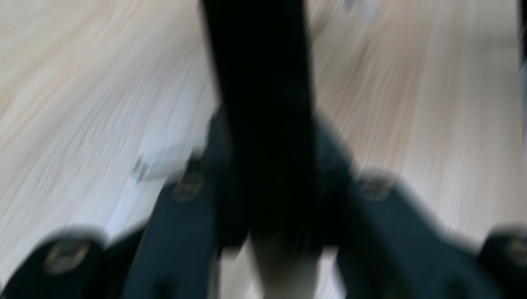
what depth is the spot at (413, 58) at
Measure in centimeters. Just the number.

30.0

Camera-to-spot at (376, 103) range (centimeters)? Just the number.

26.7

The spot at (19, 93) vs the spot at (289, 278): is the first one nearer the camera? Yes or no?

no

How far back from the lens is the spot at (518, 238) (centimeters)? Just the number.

6.5

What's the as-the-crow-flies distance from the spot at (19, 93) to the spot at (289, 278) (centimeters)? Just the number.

24.6

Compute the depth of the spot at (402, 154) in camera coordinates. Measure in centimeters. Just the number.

24.3

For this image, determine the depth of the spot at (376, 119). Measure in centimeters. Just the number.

25.7

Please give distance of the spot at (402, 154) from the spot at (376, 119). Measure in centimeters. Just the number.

3.2

